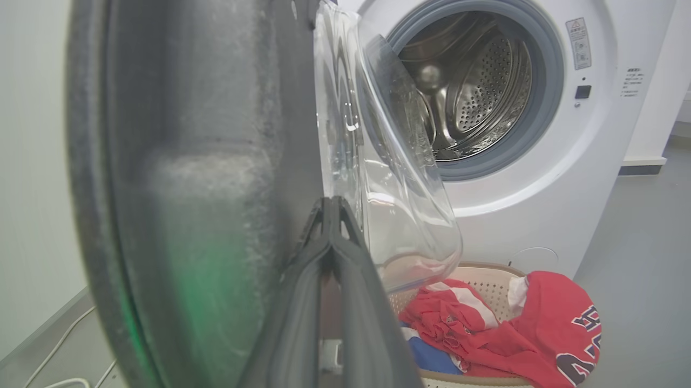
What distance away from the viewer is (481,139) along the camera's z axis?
545mm

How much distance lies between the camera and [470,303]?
542mm

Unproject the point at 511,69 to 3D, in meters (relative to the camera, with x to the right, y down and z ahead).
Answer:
(0.304, -0.213, 0.468)

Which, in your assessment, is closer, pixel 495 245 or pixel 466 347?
pixel 466 347

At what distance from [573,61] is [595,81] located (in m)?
0.06

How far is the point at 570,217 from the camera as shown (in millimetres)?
543

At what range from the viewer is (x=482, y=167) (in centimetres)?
53.9

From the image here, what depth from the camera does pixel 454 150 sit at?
0.56m

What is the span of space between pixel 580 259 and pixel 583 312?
0.891 ft

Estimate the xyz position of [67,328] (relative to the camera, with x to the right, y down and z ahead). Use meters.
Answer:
(-0.795, 0.409, 0.710)

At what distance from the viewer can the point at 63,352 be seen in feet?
2.12

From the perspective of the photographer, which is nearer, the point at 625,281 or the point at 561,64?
the point at 561,64

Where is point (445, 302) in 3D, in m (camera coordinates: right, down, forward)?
(0.205, 0.232, 0.527)

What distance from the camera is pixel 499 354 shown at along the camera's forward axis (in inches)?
16.54

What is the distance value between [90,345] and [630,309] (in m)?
1.35

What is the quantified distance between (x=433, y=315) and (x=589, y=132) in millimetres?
452

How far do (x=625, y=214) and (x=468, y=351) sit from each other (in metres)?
0.87

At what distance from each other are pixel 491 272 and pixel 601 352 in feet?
0.88

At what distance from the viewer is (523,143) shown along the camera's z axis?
50.4 cm

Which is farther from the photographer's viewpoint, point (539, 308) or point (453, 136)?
point (453, 136)

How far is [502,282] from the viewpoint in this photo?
1.802 feet
